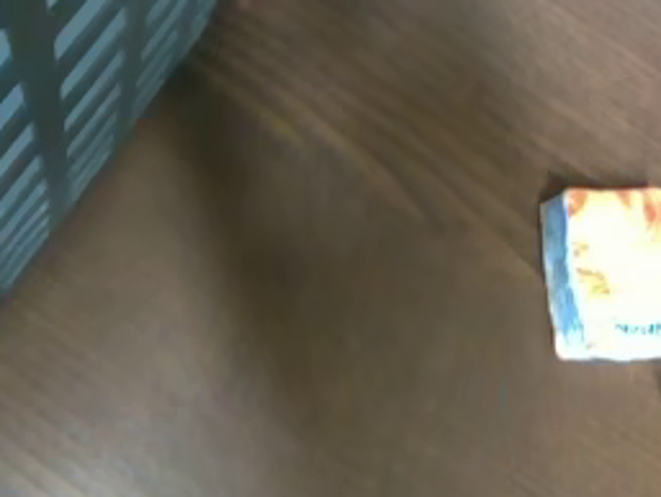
| the spot at (145,243) observed depth | 352 mm. |
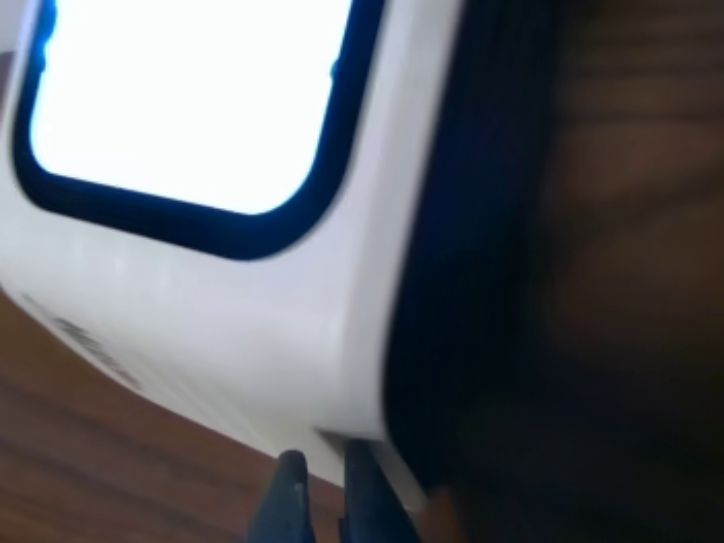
| the spot at (116,360) observed depth | 129 mm. |
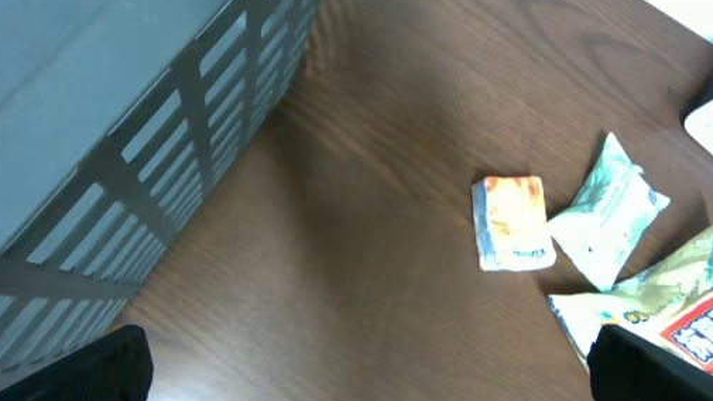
| the spot at (456,396) observed depth | 345 mm. |
